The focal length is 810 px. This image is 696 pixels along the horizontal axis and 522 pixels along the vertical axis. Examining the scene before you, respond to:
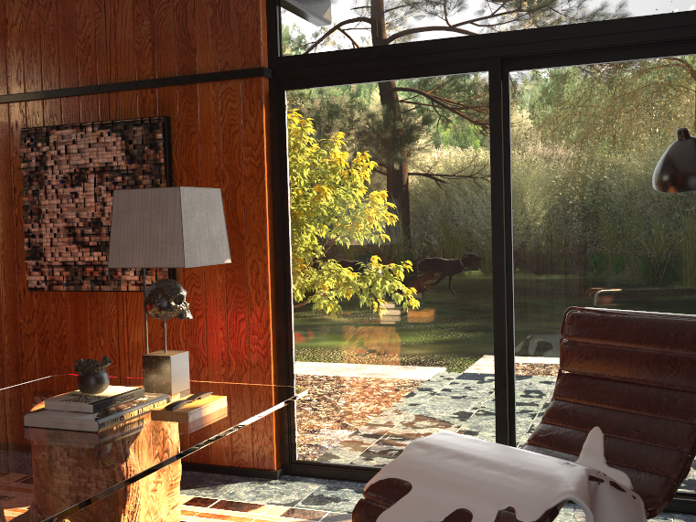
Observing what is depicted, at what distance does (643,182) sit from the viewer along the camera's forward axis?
11.1 ft

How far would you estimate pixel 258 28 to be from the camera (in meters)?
3.83

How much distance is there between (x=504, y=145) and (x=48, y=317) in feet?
8.44

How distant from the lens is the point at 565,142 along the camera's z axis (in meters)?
3.47

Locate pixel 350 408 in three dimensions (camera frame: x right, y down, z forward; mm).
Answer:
(13, 699, 3853)

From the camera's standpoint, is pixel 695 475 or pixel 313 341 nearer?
pixel 695 475

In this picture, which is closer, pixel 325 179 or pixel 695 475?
pixel 695 475

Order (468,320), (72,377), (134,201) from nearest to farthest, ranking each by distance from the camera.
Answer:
(134,201) < (72,377) < (468,320)

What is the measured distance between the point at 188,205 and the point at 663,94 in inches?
77.9

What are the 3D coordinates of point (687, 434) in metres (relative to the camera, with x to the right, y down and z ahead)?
(1.08, 0.56, 2.60)

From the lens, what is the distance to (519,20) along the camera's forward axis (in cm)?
347

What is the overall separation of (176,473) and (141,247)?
0.81 m

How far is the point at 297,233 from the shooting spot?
3.90 m

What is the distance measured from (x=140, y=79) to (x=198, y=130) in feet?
1.41

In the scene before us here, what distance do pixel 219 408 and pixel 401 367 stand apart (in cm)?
130

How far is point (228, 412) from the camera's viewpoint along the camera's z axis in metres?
2.58

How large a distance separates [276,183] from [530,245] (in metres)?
1.24

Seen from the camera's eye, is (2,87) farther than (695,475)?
Yes

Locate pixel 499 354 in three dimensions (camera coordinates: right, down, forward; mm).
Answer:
(668, 411, 3577)

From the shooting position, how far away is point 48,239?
14.0 ft

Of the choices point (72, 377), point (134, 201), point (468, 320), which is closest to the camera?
point (134, 201)

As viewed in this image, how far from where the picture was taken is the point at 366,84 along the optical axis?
3736 millimetres

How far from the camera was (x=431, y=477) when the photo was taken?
2.33m
